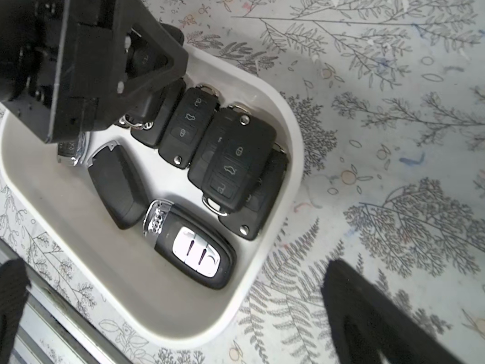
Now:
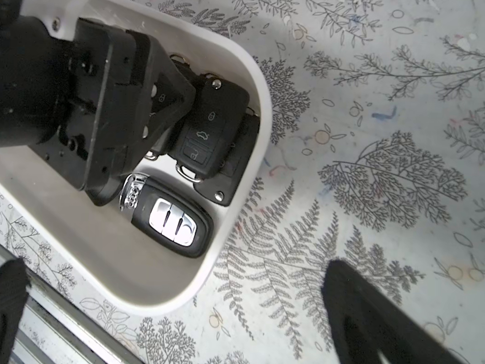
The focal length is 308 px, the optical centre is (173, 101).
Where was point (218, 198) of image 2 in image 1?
[243, 232]
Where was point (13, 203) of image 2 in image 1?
[43, 223]
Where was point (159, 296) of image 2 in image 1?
[186, 329]
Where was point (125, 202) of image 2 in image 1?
[149, 228]
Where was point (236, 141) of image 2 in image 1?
[263, 177]
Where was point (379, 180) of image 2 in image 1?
[405, 225]
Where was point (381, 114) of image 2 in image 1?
[409, 159]
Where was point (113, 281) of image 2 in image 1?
[140, 310]
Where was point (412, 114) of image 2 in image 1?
[441, 162]
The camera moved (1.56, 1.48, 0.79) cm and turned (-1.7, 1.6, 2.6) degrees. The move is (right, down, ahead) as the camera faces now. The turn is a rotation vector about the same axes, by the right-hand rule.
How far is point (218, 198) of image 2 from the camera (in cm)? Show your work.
In image 1: (243, 232)
Lens distortion: small, but non-square pixels can throw off triangulation
Depth ≈ 21.5 cm
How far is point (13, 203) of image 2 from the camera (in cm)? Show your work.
In image 1: (43, 223)
Lens distortion: small, but non-square pixels can throw off triangulation
Depth ≈ 22.9 cm
